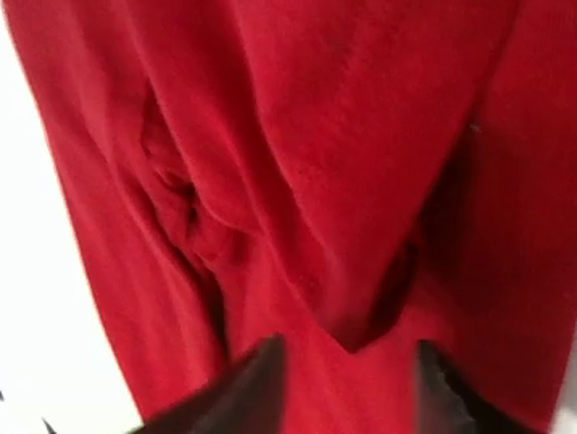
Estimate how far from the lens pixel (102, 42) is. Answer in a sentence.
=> From the viewpoint of this photo, pixel (102, 42) is 199 millimetres away.
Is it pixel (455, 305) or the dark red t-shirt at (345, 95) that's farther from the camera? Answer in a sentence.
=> Looking at pixel (455, 305) and the dark red t-shirt at (345, 95), the one further back is pixel (455, 305).
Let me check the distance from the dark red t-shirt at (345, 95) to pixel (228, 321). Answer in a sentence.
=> The segment joining the dark red t-shirt at (345, 95) and pixel (228, 321) has a length of 134 millimetres.
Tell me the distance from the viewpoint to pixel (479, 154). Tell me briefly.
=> Looking through the camera, pixel (479, 154) is about 122 millimetres away.
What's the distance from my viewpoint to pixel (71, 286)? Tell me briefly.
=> The camera depth at pixel (71, 286) is 420 millimetres.
